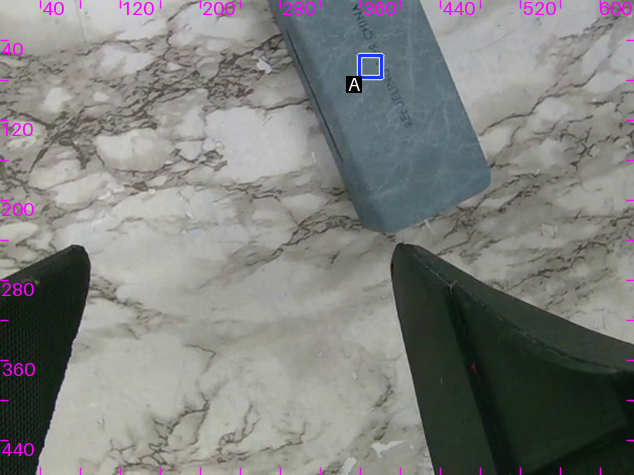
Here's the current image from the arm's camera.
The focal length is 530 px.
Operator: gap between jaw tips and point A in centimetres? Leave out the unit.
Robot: 15.1
